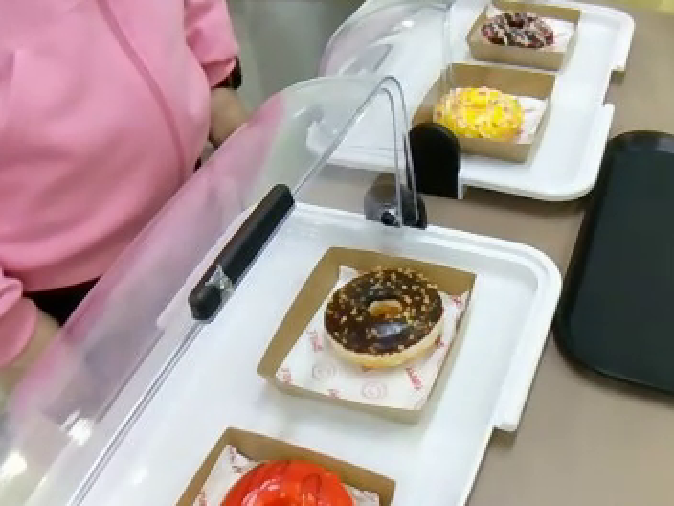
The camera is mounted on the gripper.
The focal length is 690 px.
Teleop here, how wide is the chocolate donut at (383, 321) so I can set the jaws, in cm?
9.2 cm.
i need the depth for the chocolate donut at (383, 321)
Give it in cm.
53.0 cm.
